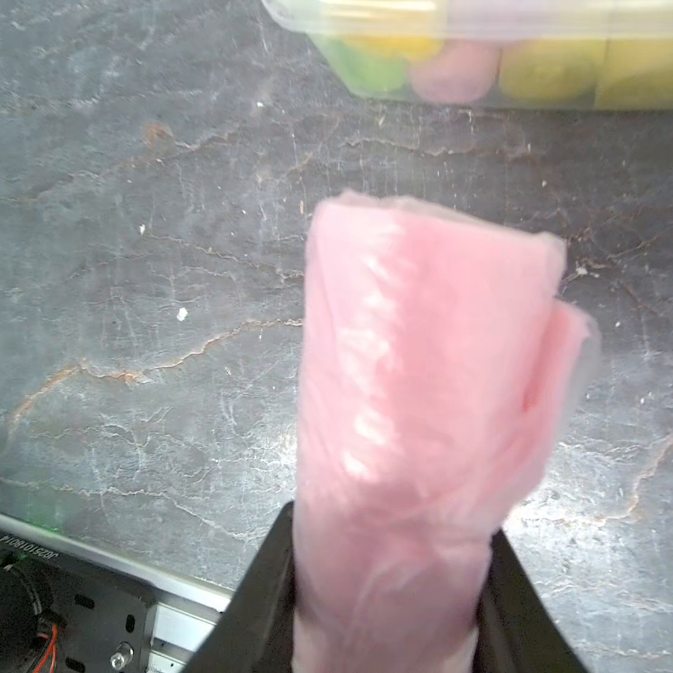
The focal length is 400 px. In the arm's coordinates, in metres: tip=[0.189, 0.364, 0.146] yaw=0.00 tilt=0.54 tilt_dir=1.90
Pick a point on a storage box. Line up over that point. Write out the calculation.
Storage box: pixel (622, 1)
Going straight down, the gripper lands at: (427, 409)
Error right in the picture: about 0.070 m
Error up in the picture: about 0.143 m
Picture right, in the arm's axes = (cos(yaw), sin(yaw)) = (cos(0.00), sin(0.00)) = (1.000, 0.000)
Picture up, in the arm's axes = (-sin(yaw), cos(yaw)) = (0.000, 1.000)
Move = error right * picture right + error up * picture up = 0.070 * (1.000, 0.000) + 0.143 * (0.000, 1.000) = (0.070, 0.143) m
Target = tip + move = (0.189, 0.364) + (0.070, 0.143) = (0.259, 0.507) m
Length of the move = sqrt(0.070^2 + 0.143^2) = 0.159 m
Lined up before moving (within 0.02 m)? 0.159 >= 0.02, so no
